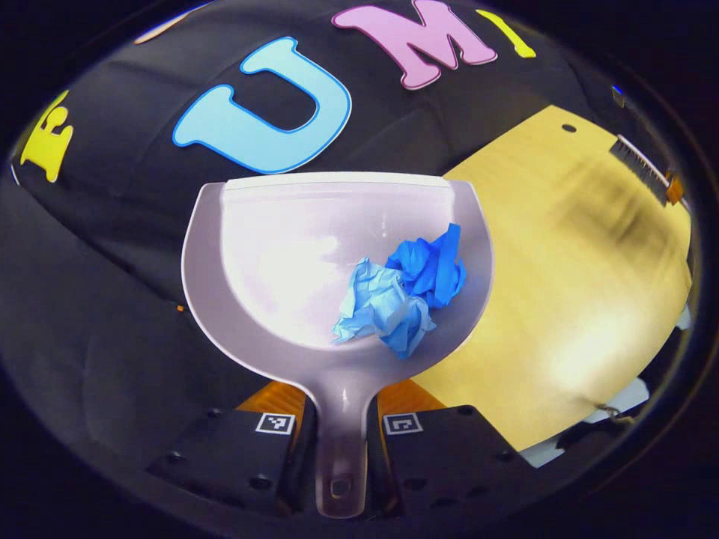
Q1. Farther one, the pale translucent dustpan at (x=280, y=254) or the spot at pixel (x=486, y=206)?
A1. The spot at pixel (x=486, y=206) is the farther one.

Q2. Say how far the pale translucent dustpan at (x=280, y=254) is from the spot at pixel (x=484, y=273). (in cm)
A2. roughly 12.9cm

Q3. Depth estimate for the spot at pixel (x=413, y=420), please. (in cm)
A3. It's about 7.0cm away.

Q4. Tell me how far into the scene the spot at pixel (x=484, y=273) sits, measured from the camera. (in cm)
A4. Around 13.2cm.

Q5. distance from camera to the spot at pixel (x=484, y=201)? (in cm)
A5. Approximately 33.9cm.

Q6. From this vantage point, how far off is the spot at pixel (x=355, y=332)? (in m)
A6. Close to 0.143m.

